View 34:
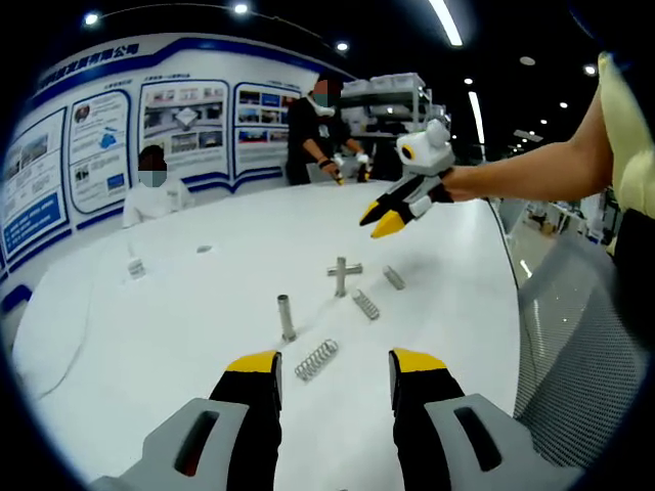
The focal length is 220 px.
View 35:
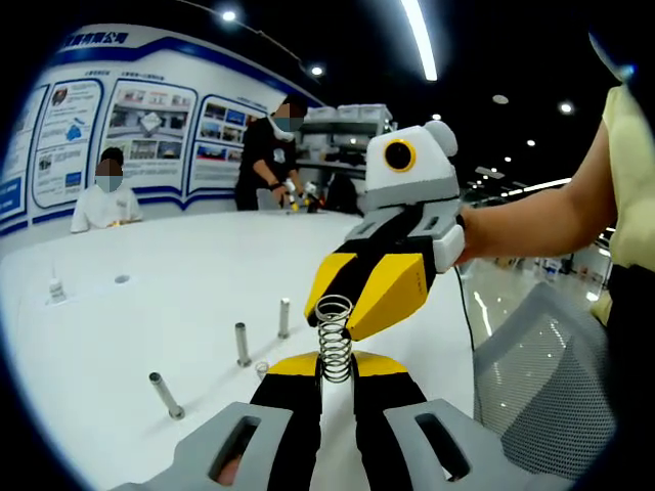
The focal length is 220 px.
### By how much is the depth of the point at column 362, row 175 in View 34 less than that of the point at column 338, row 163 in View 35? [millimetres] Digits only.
768

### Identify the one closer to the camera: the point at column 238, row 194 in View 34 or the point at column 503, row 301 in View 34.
point at column 503, row 301 in View 34

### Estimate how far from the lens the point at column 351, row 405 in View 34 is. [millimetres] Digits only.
156

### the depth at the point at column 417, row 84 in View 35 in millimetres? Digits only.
2553

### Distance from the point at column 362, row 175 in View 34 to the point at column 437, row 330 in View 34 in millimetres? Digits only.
1417

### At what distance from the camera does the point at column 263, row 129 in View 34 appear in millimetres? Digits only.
2148

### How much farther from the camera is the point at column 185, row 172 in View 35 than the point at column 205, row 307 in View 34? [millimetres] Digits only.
1476

